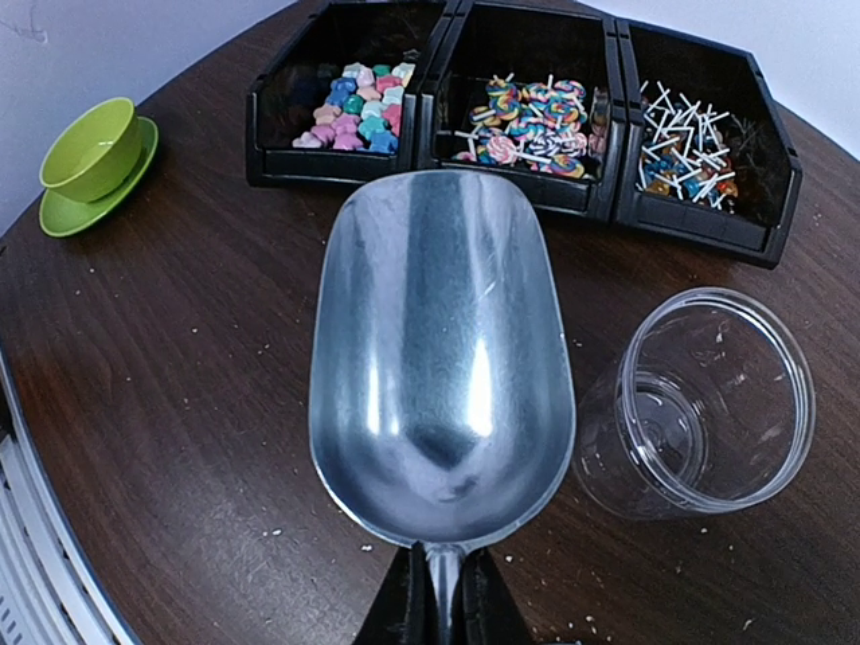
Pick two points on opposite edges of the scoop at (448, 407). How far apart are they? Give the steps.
True size ≈ 5.8 cm
Edges: (309, 407), (574, 407)
Size in the image = 574 - 309 = 265 px
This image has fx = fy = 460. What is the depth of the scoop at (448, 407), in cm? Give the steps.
Distance from the camera = focal length × true size / size in the image = 460 × 5.8 / 265 = 10.1 cm
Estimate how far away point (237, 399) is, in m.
0.253
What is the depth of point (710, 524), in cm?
20.1
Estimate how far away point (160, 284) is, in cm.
29.5
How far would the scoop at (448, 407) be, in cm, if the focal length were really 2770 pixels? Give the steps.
Distance from the camera = focal length × true size / size in the image = 2770 × 5.8 / 265 = 60.6 cm
